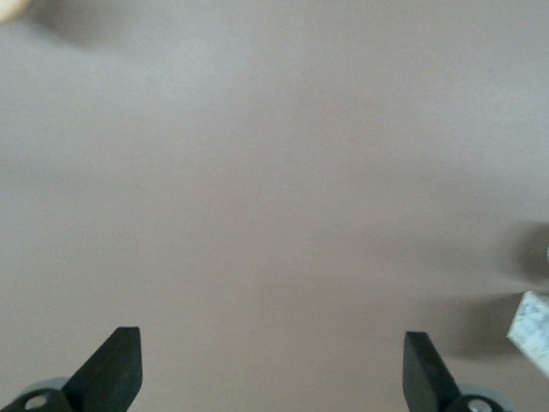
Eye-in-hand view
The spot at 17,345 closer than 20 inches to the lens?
no
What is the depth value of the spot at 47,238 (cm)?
The z-distance from the camera to the spot at 47,238 is 63.1 centimetres.
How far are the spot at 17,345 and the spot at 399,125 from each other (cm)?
The vector from the spot at 17,345 to the spot at 399,125 has a length of 61.8 centimetres.
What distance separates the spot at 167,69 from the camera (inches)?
The estimated depth of the spot at 167,69 from the camera is 22.5 inches.
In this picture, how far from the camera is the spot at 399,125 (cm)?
From the lens, the spot at 399,125 is about 56.3 centimetres away.
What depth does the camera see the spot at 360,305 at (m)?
The spot at 360,305 lies at roughly 0.616 metres from the camera.
